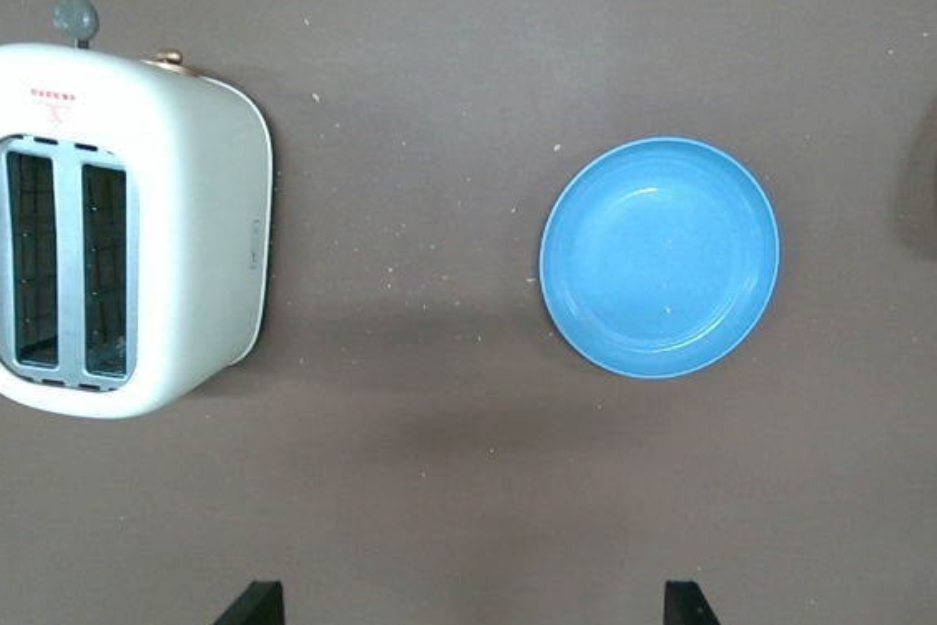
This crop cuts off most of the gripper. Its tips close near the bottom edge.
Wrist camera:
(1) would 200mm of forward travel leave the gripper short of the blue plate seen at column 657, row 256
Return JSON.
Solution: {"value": true}
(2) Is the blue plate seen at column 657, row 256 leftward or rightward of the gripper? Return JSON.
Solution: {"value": "right"}
